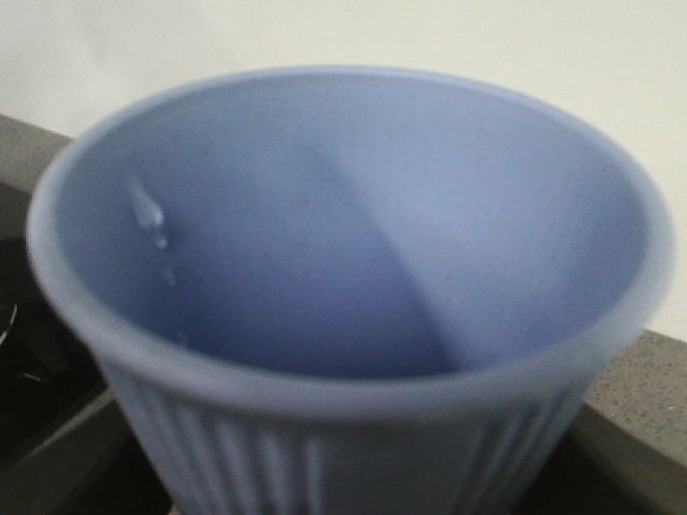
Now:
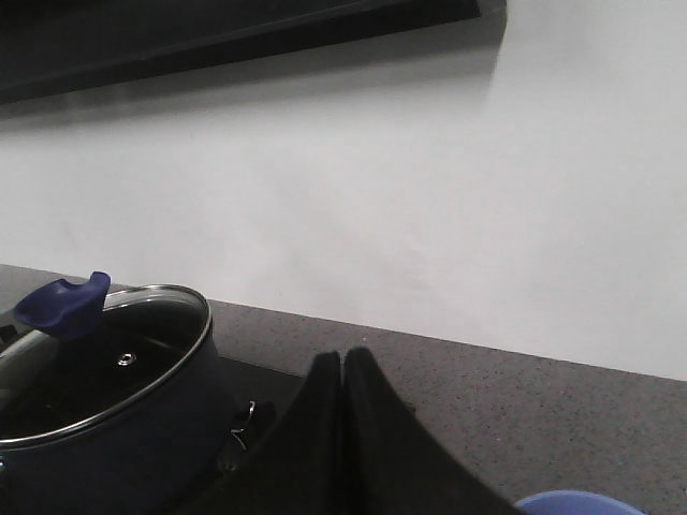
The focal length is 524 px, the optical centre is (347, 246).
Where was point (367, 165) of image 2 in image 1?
out of view
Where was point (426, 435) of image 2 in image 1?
on the gripper
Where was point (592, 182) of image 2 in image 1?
[491, 38]
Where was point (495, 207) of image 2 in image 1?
[376, 52]
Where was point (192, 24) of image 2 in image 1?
out of view
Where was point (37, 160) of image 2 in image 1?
out of view
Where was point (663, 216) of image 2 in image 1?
[558, 95]
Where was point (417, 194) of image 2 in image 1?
[286, 17]
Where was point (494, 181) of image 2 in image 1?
[381, 16]
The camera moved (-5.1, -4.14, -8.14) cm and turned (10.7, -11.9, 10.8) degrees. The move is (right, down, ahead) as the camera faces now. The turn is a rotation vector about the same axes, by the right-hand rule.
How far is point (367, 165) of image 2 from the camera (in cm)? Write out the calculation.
Match in image 1: out of view, so can't triangulate
Estimated depth ≈ 51.7 cm
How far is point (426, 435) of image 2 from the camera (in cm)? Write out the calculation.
Match in image 1: it moves with the camera, so can't triangulate
Estimated depth ≈ 7.3 cm
